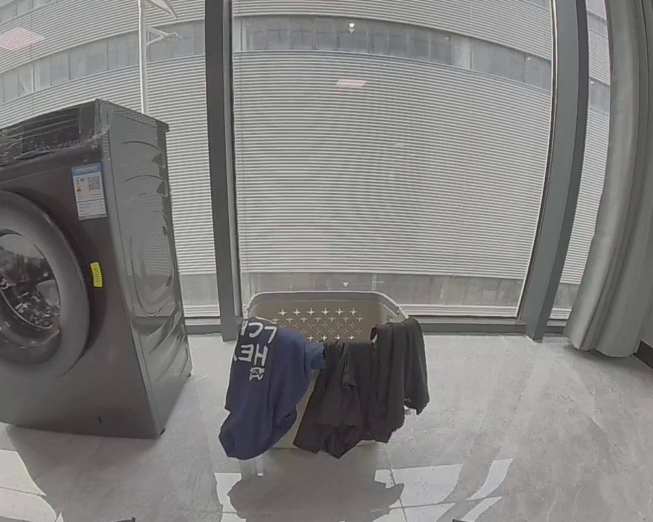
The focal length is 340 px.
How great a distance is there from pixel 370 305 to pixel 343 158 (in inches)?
28.94

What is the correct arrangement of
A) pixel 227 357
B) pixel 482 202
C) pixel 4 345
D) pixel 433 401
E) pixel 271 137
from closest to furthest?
pixel 4 345
pixel 433 401
pixel 227 357
pixel 271 137
pixel 482 202

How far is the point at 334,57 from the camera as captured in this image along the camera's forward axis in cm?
134.4

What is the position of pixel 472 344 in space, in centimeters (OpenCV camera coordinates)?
(67.6, 35.4, 147.7)

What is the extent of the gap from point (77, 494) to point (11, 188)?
0.734 metres

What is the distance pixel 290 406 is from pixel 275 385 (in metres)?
0.063

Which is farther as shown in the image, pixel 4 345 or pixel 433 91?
pixel 433 91

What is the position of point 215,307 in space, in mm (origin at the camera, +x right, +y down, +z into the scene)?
(-506, 203, 1496)

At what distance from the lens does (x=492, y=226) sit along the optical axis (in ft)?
5.223

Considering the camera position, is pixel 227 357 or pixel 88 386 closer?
pixel 88 386

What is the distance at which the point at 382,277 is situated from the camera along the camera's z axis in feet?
5.202

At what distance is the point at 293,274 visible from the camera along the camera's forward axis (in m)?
1.530

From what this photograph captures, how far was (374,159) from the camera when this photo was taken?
4.791 feet

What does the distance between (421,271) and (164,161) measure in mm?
1175

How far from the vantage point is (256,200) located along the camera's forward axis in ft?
4.712

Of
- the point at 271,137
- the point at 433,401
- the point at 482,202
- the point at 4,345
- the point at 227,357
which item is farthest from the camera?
the point at 482,202

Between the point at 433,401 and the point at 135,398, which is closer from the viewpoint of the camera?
the point at 135,398

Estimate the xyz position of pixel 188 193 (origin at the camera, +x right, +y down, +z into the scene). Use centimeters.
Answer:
(-56.2, -29.8, 136.8)

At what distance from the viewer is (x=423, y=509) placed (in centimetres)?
61.0

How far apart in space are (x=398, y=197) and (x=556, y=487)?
1.216 m

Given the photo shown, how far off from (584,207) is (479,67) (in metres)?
0.827

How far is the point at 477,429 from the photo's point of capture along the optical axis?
0.899m

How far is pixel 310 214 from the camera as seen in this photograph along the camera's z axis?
58.20 inches
